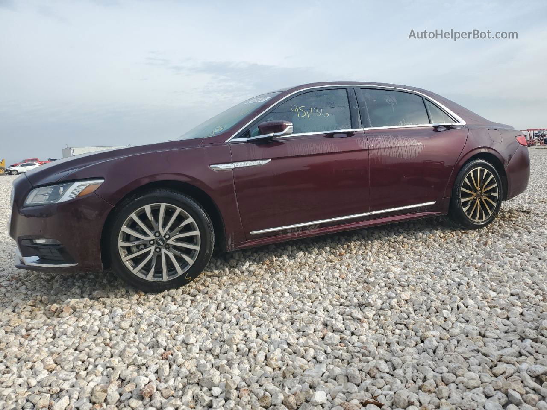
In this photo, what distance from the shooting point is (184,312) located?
2.90 metres

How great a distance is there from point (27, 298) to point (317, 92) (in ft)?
10.2

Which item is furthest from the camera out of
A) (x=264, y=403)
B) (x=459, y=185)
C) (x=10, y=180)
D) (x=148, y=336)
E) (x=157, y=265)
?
(x=10, y=180)

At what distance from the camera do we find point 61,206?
113 inches

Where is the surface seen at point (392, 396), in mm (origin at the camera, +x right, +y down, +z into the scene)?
(573, 917, 1891)

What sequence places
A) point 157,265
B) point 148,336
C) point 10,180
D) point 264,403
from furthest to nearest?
point 10,180, point 157,265, point 148,336, point 264,403

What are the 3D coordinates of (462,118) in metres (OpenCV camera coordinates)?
(2.13, -0.98, 4.45)

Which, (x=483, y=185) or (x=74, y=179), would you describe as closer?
(x=74, y=179)

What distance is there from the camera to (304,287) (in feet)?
10.7

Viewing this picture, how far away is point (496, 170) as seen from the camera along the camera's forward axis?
14.9 ft

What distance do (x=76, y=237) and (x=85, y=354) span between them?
2.95 feet

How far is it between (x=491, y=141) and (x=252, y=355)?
373 centimetres

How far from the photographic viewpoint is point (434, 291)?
9.98ft

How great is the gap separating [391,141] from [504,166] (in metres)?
1.60

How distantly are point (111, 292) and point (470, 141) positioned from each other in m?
3.93

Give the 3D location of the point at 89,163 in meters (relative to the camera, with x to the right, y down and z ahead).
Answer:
(-1.40, -0.31, 2.99)

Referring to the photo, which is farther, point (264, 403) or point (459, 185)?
point (459, 185)

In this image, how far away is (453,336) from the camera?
2.40 meters

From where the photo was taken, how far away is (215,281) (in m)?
3.43

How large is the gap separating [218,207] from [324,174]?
1015 mm

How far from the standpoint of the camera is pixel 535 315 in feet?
8.32

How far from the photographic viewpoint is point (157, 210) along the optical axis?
122 inches

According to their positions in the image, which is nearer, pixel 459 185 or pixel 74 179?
pixel 74 179
